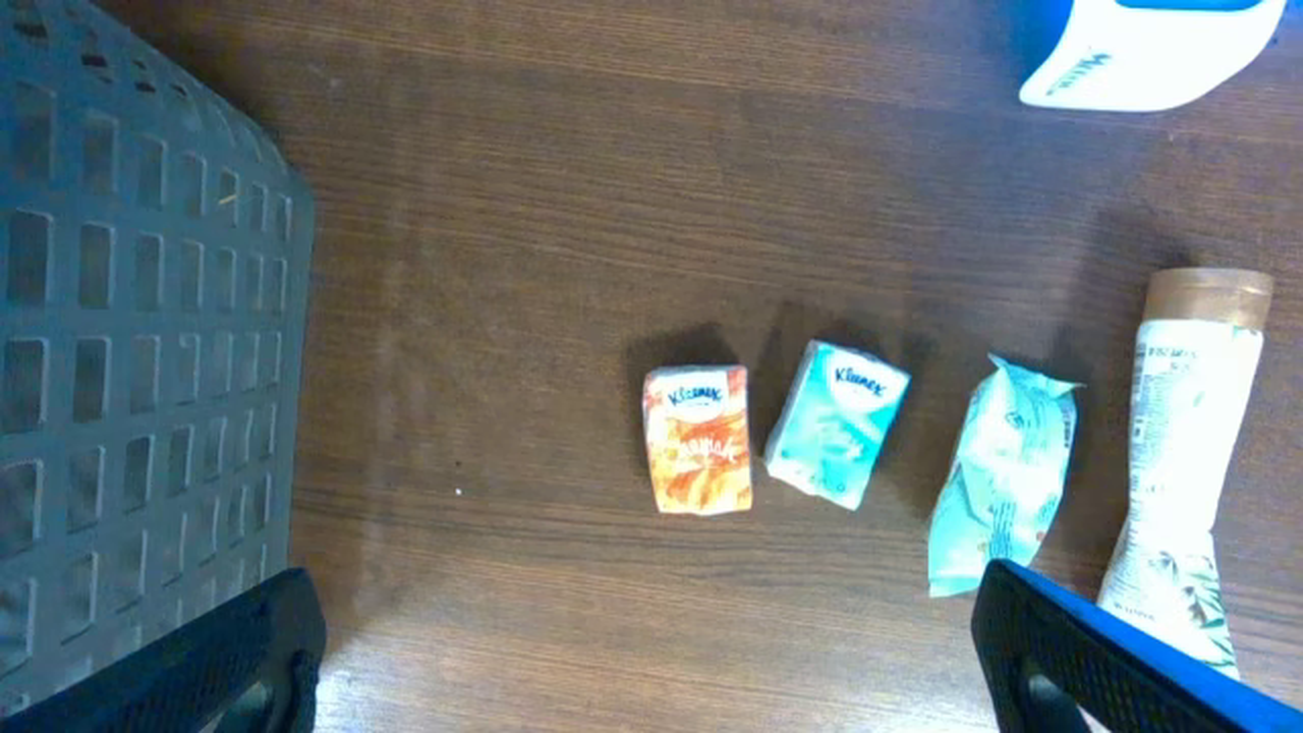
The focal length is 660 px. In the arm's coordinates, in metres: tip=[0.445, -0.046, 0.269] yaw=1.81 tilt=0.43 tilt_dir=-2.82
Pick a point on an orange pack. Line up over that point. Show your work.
Orange pack: at (695, 396)
Going straight down, the gripper lands at: (670, 421)
Gap right in the picture ~ 0.013 m
Gap up in the picture ~ 0.014 m
Picture right, in the arm's axes = (cos(yaw), sin(yaw)) = (cos(1.81), sin(1.81)) = (-0.237, 0.972)
Picture up, in the arm's axes = (-sin(yaw), cos(yaw)) = (-0.972, -0.237)
Move = gap right * picture right + gap up * picture up = 0.013 * (-0.237, 0.972) + 0.014 * (-0.972, -0.237) = (-0.017, 0.009) m
New position = tip + move = (0.445, -0.046) + (-0.017, 0.009) = (0.428, -0.037) m
Distance to move = sqrt((-0.017)**2 + 0.009**2) = 0.019 m
Lined up before moving (within 0.02 m)? 0.019 < 0.02, so yes
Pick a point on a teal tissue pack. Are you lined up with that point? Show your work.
Teal tissue pack: at (847, 389)
Going straight down, the gripper lands at: (670, 421)
Gap right in the picture ~ 0.091 m
Gap up in the picture ~ 0.018 m
Picture right, in the arm's axes = (cos(yaw), sin(yaw)) = (cos(1.81), sin(1.81)) = (-0.237, 0.972)
Picture up, in the arm's axes = (-sin(yaw), cos(yaw)) = (-0.972, -0.237)
Move = gap right * picture right + gap up * picture up = 0.091 * (-0.237, 0.972) + 0.018 * (-0.972, -0.237) = (-0.039, 0.084) m
New position = tip + move = (0.445, -0.046) + (-0.039, 0.084) = (0.406, 0.038) m
Distance to move = sqrt((-0.039)**2 + 0.084**2) = 0.093 m
Lined up (within 0.02 m)? 0.093 >= 0.02, so no
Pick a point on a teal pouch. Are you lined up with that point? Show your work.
Teal pouch: at (1002, 491)
Going straight down, the gripper lands at: (670, 421)
Gap right in the picture ~ 0.164 m
Gap up in the picture ~ -0.031 m
Picture right, in the arm's axes = (cos(yaw), sin(yaw)) = (cos(1.81), sin(1.81)) = (-0.237, 0.972)
Picture up, in the arm's axes = (-sin(yaw), cos(yaw)) = (-0.972, -0.237)
Move = gap right * picture right + gap up * picture up = 0.164 * (-0.237, 0.972) + (-0.031) * (-0.972, -0.237) = (-0.009, 0.167) m
New position = tip + move = (0.445, -0.046) + (-0.009, 0.167) = (0.436, 0.121) m
Distance to move = sqrt((-0.009)**2 + 0.167**2) = 0.167 m
Lined up (within 0.02 m)? 0.167 >= 0.02, so no
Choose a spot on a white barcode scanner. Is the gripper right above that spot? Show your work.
White barcode scanner: at (1147, 53)
Going straight down, the gripper lands at: (670, 421)
Gap right in the picture ~ 0.218 m
Gap up in the picture ~ 0.174 m
Picture right, in the arm's axes = (cos(yaw), sin(yaw)) = (cos(1.81), sin(1.81)) = (-0.237, 0.972)
Picture up, in the arm's axes = (-sin(yaw), cos(yaw)) = (-0.972, -0.237)
Move = gap right * picture right + gap up * picture up = 0.218 * (-0.237, 0.972) + 0.174 * (-0.972, -0.237) = (-0.221, 0.171) m
New position = tip + move = (0.445, -0.046) + (-0.221, 0.171) = (0.224, 0.125) m
Distance to move = sqrt((-0.221)**2 + 0.171**2) = 0.279 m
Lined up (within 0.02 m)? 0.279 >= 0.02, so no
